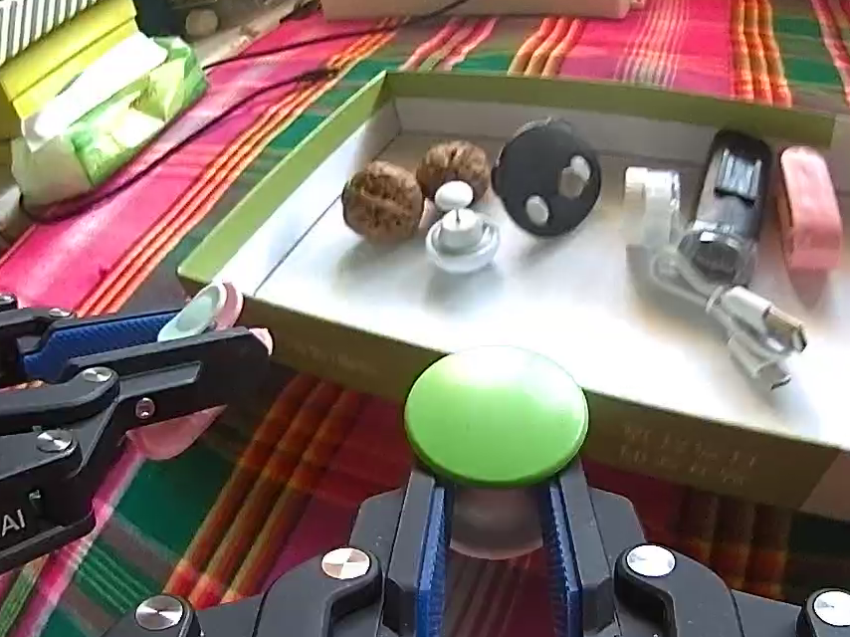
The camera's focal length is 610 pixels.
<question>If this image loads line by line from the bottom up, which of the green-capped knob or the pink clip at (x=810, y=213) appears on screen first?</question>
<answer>The green-capped knob</answer>
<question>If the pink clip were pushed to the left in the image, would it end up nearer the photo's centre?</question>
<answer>Yes</answer>
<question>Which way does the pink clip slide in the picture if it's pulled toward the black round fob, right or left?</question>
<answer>Left</answer>
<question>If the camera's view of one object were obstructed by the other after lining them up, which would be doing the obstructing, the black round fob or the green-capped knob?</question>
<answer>The green-capped knob</answer>
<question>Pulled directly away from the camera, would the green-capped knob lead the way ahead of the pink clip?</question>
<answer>No</answer>
